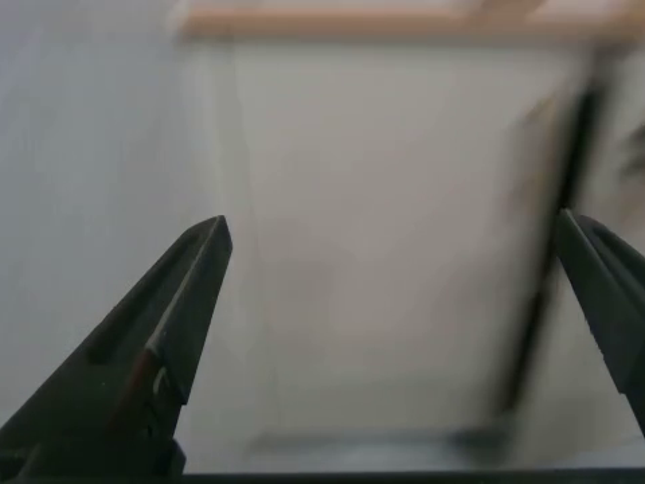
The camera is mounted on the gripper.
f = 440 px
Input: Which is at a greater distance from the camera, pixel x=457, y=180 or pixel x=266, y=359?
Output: pixel x=266, y=359
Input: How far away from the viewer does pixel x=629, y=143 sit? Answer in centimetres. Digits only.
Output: 53.0
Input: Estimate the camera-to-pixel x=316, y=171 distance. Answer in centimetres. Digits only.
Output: 53.3
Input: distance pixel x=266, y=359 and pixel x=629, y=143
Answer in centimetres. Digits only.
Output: 58.8
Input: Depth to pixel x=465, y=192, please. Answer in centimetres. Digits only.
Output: 55.4
